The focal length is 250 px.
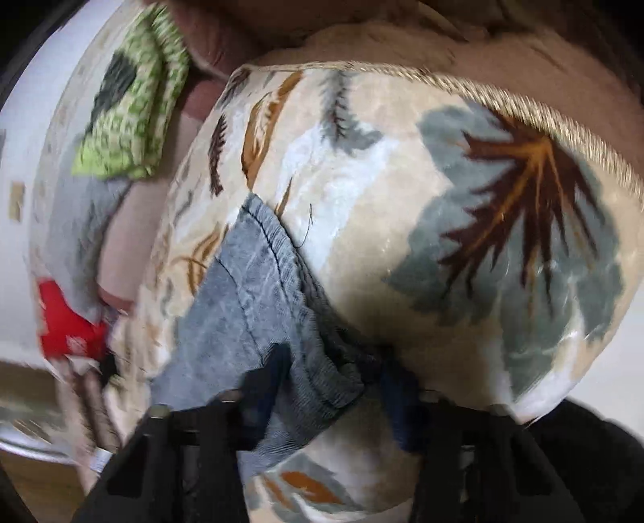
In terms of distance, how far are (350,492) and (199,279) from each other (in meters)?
0.233

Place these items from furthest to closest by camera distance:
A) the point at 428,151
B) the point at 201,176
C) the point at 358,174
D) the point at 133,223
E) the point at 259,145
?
1. the point at 133,223
2. the point at 201,176
3. the point at 259,145
4. the point at 358,174
5. the point at 428,151

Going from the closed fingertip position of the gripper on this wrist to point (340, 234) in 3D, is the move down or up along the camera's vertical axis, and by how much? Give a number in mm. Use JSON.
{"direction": "up", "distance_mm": 64}

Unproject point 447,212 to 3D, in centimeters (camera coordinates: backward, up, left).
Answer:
(-10.2, 3.3, -5.7)

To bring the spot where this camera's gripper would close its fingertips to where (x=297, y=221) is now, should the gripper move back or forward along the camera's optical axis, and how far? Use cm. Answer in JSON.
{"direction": "forward", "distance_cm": 3.9}

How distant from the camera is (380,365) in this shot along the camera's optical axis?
0.107m

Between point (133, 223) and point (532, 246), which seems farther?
point (133, 223)

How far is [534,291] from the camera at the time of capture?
0.076 meters

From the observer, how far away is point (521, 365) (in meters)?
0.074

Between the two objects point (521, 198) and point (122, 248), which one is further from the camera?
point (122, 248)

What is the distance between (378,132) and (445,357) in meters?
0.134

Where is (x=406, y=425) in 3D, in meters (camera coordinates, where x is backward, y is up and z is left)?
(-0.073, -0.050, -0.028)

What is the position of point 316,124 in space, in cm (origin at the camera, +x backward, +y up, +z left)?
(-17.2, 12.9, 0.8)

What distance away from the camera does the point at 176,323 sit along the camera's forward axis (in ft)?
0.962

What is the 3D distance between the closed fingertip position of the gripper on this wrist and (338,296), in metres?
0.030

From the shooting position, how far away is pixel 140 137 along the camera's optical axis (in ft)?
1.153

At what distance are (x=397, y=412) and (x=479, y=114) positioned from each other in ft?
0.498

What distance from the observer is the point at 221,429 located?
0.062m

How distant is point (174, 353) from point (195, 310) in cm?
10.8

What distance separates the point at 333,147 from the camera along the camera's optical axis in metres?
0.156

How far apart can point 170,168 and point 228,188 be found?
0.399 m

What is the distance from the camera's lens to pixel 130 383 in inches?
21.14

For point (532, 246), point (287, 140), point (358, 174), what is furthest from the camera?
point (287, 140)

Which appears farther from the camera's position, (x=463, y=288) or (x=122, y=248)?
(x=122, y=248)

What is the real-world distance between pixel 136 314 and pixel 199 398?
578 mm

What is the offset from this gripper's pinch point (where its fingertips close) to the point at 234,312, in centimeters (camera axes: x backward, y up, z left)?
(-5.4, 1.3, 7.3)

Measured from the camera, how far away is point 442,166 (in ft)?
0.344
